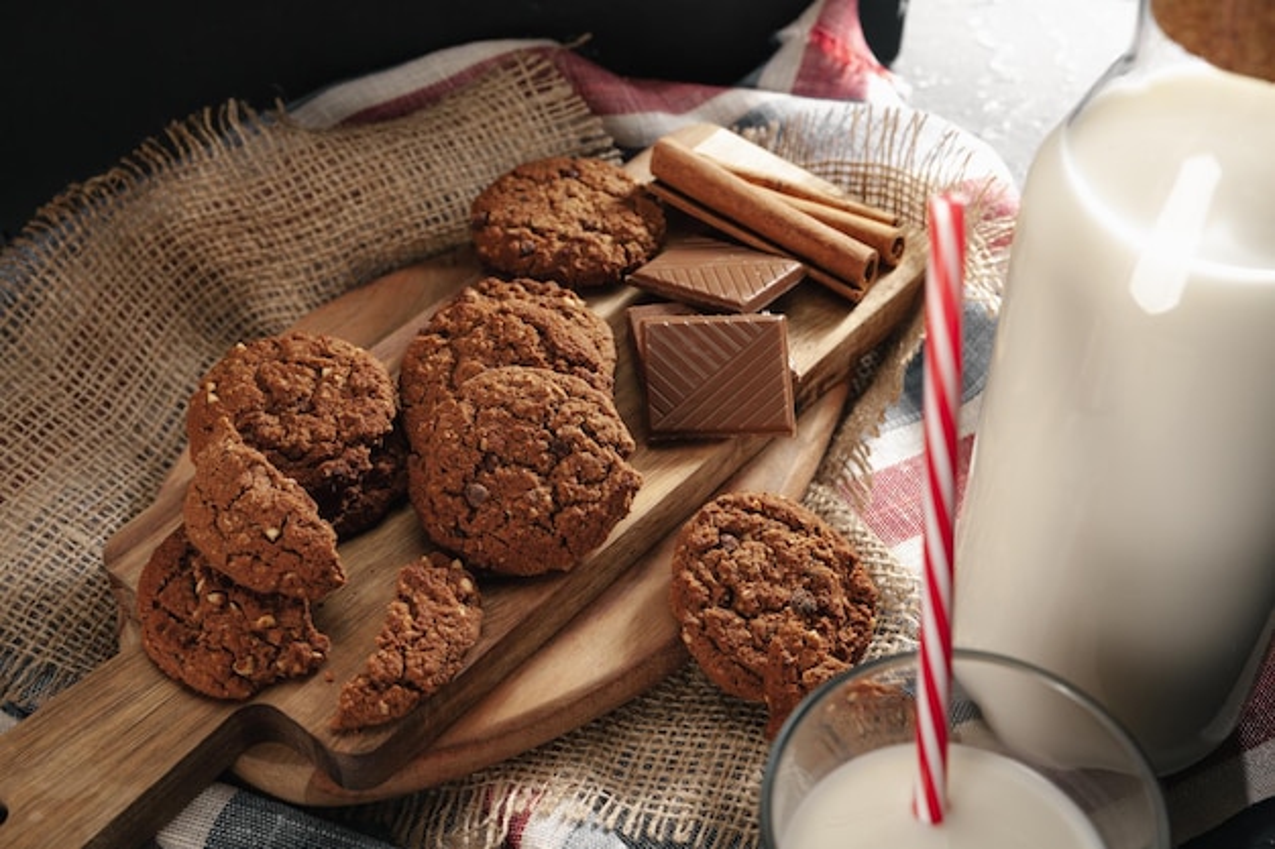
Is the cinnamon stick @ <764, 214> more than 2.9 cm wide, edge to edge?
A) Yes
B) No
B)
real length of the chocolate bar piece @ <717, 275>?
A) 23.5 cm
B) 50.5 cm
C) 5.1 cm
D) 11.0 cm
C)
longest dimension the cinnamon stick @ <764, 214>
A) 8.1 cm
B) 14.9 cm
A)
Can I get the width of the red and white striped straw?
0.5 cm
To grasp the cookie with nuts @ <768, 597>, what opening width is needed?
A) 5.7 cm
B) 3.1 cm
A)
